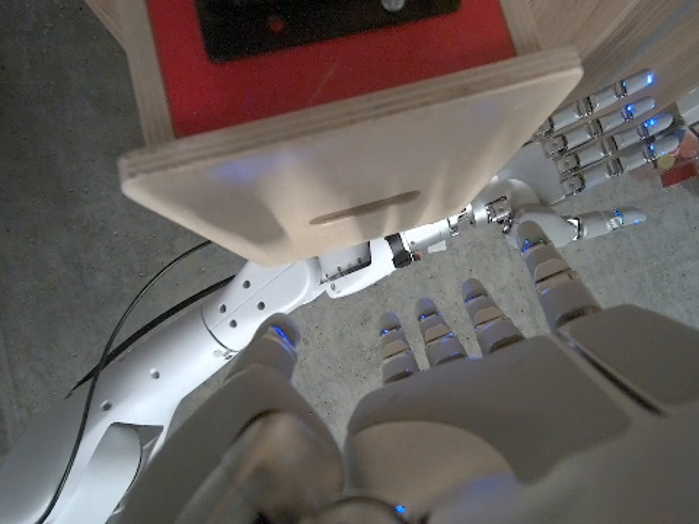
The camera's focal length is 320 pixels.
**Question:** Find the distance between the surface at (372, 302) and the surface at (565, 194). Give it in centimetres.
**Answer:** about 54.7 centimetres

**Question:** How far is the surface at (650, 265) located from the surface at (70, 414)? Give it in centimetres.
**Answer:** about 124.3 centimetres

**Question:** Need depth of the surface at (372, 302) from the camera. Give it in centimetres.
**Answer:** about 82.6 centimetres

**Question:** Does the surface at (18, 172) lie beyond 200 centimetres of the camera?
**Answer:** no

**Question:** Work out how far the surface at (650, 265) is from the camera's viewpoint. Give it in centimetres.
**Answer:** about 82.7 centimetres

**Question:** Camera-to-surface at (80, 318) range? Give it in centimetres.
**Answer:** about 86.9 centimetres

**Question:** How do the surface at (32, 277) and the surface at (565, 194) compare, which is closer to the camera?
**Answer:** the surface at (565, 194)

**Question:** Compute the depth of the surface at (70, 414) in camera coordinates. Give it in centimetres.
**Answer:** about 37.0 centimetres

